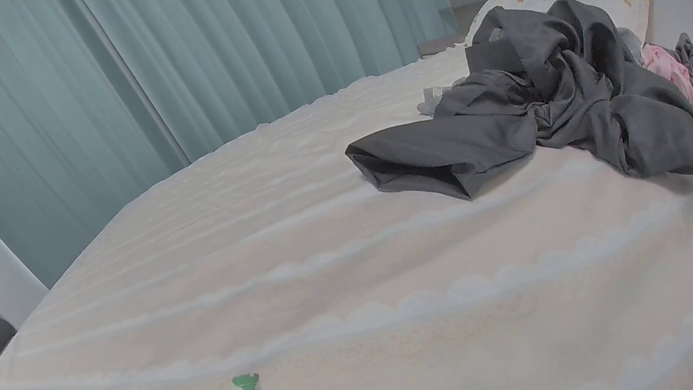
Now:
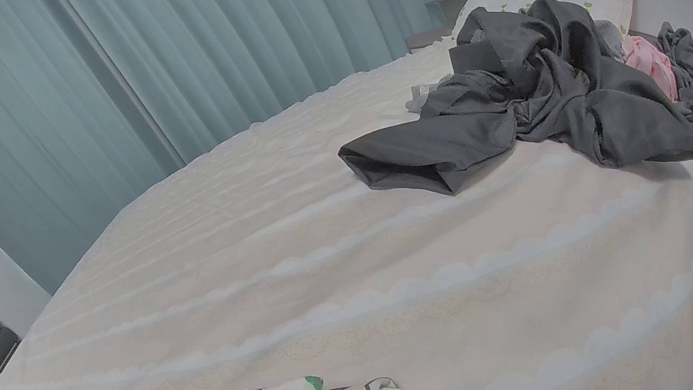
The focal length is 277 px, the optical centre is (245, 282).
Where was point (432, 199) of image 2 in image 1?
[446, 203]
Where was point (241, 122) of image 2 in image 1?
[248, 123]
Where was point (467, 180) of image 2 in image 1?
[485, 185]
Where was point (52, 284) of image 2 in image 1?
[50, 278]
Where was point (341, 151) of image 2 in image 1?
[349, 150]
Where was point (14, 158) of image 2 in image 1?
[19, 150]
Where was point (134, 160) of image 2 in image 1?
[138, 157]
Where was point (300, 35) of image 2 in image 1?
[311, 37]
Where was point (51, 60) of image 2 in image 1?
[60, 53]
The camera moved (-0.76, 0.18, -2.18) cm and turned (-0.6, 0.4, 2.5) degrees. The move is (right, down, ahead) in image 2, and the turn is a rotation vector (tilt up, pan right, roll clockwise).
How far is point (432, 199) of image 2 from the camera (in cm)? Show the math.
In image 1: (446, 203)
Lens distortion: too large to triangulate
Depth ≈ 19.8 cm
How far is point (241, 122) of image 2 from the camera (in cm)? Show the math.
In image 1: (248, 123)
Lens distortion: too large to triangulate
Depth ≈ 124.5 cm
